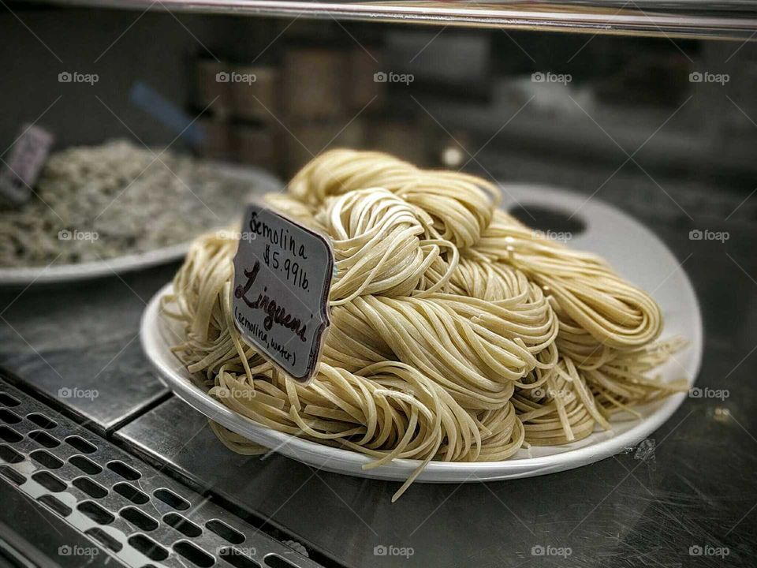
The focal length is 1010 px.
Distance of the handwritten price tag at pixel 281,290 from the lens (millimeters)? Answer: 611 millimetres
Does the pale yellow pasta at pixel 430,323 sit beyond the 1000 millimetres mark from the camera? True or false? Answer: False
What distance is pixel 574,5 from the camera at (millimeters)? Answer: 595 millimetres
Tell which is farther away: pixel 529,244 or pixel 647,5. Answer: Pixel 529,244
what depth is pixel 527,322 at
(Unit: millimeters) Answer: 696 millimetres
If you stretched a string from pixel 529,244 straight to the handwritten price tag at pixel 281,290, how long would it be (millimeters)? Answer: 242 millimetres
